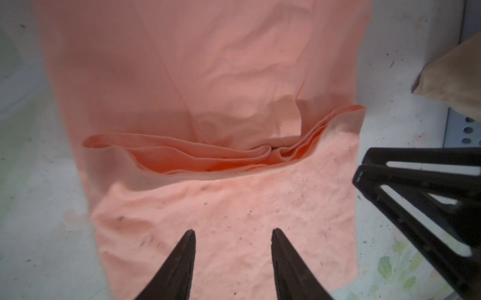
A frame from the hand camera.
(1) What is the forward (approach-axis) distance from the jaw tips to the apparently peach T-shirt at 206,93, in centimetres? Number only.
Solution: 8.2
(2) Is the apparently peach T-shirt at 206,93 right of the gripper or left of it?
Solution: left
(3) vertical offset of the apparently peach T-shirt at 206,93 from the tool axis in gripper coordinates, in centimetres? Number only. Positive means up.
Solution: 6.1
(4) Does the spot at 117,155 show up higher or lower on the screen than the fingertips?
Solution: higher
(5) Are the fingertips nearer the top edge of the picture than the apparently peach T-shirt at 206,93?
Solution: no
